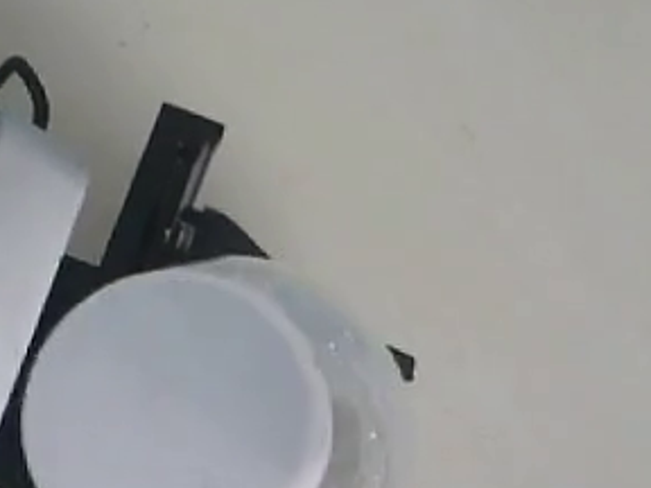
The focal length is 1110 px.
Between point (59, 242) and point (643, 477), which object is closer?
point (59, 242)

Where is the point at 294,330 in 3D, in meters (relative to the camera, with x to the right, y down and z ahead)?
(-0.004, 0.011, 0.146)

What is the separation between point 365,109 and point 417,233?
0.169 ft

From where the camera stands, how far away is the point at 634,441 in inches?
14.39

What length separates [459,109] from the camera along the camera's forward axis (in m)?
0.409

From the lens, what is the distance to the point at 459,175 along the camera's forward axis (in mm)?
400

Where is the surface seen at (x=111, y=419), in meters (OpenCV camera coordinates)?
(-0.027, 0.022, 0.139)

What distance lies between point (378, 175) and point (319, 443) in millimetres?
265

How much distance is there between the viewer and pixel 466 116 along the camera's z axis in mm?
408

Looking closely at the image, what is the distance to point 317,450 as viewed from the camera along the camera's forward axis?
0.141 meters

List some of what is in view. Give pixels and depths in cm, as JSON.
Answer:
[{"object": "cap", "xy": [177, 423], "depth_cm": 13.8}]

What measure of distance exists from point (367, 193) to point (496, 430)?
0.307 feet

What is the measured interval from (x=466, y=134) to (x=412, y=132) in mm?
19

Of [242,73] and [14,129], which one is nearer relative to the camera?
[14,129]

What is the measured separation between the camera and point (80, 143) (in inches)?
15.98

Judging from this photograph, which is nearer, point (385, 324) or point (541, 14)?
point (385, 324)

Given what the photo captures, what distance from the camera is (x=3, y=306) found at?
0.220m

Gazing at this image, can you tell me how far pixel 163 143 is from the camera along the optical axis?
0.309 m
